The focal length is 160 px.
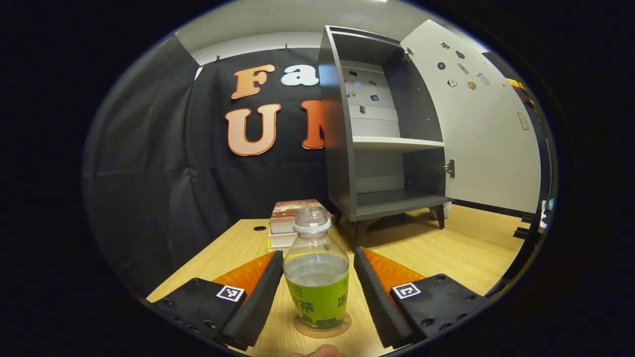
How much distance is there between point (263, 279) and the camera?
87 millimetres

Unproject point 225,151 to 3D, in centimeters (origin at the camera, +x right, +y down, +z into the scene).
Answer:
(-42.4, -15.4, 63.8)

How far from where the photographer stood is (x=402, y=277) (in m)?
0.08

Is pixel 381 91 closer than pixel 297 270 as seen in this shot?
No

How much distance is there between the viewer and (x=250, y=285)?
7.6 cm

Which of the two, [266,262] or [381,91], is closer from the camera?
[266,262]

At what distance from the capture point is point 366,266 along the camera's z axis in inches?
4.06

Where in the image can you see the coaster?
[304, 329]

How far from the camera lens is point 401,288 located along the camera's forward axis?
2.43 inches

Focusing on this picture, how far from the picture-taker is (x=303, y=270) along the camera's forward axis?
0.10 m

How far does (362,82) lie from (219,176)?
2.630 feet

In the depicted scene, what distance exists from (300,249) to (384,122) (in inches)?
25.37

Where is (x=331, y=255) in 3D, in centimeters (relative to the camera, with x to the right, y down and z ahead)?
(1.1, 6.2, 10.4)

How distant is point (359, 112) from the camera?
55.3 centimetres

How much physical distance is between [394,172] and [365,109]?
0.30 m

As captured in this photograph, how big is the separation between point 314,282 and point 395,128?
0.69m

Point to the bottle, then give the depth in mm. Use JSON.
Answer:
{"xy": [316, 282], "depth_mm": 92}

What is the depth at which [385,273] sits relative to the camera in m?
0.09
